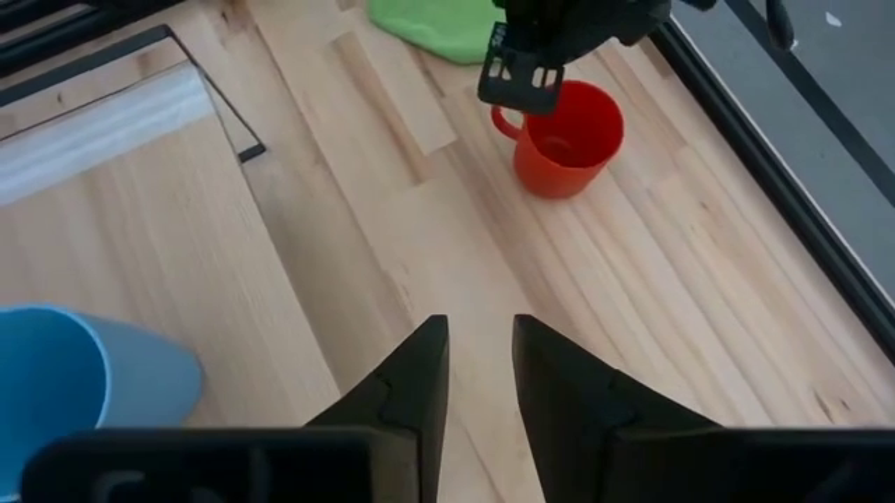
### Measured only along the gripper's pointing direction, how far away from the fingertips is the cup near column 94, row 375?
1) 0.13 m
2) 0.22 m
1

### Robot, how far are your fingertips from the red mug near column 569, row 139?
1) 0.66 m
2) 0.39 m
2

### To aim at the cup near column 94, row 375, where should the TCP go, across and up or down?
1) left 0.22 m, then up 0.10 m
2) right 0.22 m, then up 0.10 m
3) right 0.22 m, then down 0.10 m
4) left 0.22 m, then down 0.10 m
4

